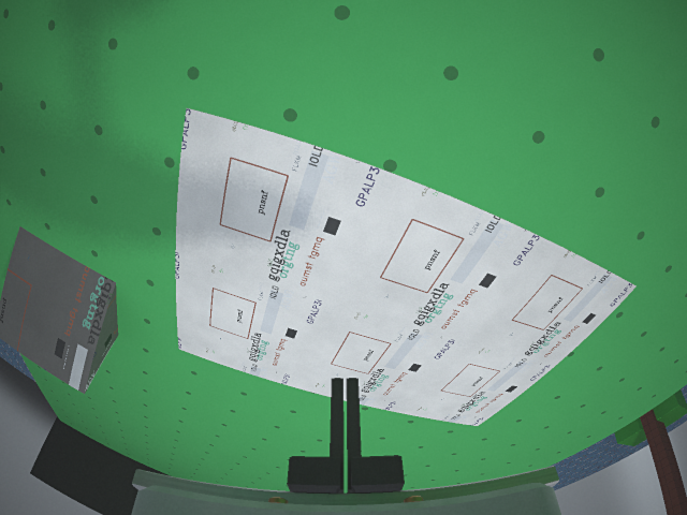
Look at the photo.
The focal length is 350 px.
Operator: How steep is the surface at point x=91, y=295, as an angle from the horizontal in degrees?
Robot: 41 degrees.
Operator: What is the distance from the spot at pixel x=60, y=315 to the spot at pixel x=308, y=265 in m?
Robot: 0.22 meters.
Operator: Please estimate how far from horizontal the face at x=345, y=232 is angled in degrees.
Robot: 0 degrees.
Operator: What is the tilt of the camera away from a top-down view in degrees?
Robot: 39 degrees.
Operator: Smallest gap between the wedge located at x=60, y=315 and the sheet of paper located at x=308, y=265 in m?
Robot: 0.06 meters.
